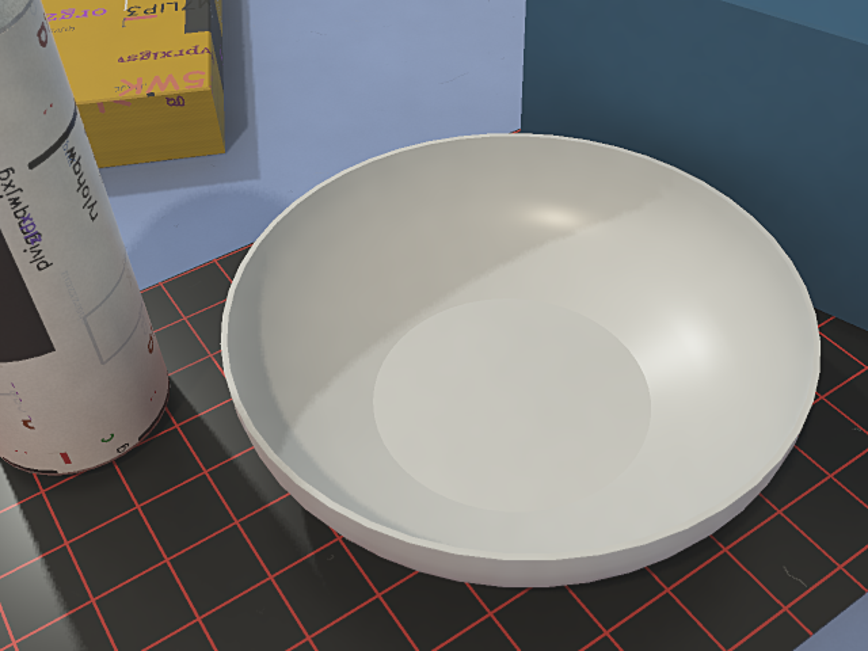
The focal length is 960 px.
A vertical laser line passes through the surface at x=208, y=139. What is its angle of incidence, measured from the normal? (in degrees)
90
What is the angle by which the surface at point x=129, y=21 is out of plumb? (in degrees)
90
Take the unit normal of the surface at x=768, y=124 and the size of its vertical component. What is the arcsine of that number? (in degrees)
0
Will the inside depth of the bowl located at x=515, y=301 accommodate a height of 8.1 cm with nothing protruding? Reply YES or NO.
NO
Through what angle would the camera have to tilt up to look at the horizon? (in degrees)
46
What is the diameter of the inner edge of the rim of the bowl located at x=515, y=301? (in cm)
15.4
